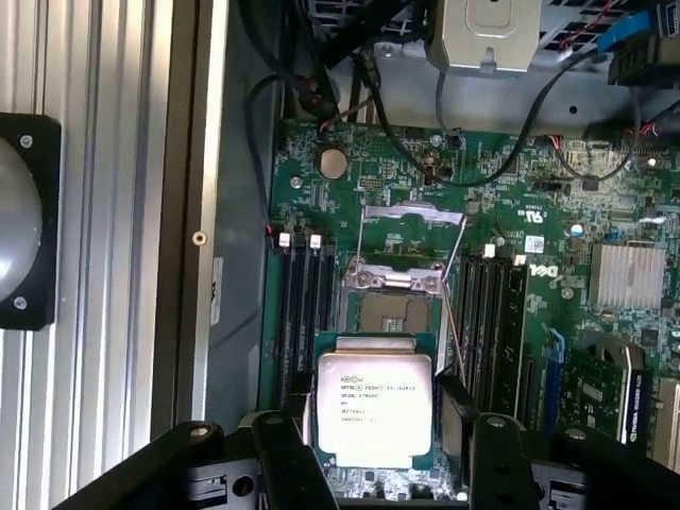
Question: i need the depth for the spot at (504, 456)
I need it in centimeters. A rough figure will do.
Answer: Looks like 8 centimeters.

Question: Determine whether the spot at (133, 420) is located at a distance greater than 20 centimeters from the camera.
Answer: Yes.

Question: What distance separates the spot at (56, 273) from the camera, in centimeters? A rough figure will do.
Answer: It's 32 centimeters away.

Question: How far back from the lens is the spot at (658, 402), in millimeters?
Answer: Roughly 289 millimeters from the viewpoint.

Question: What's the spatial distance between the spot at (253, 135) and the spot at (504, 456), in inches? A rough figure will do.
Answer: 7 inches or so.

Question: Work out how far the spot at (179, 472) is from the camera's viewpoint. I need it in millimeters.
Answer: I'd estimate 88 millimeters.

